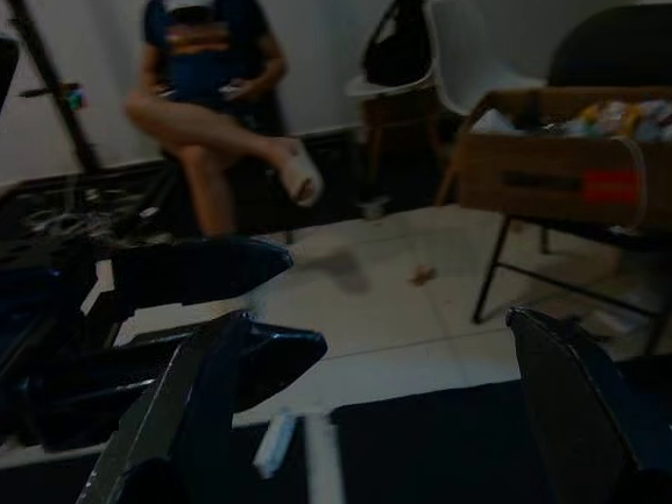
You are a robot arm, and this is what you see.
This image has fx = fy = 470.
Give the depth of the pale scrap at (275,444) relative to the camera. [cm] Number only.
100.2
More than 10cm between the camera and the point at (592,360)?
no
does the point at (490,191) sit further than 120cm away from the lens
no
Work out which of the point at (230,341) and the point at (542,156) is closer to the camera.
point at (230,341)
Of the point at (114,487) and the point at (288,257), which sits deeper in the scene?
point at (288,257)
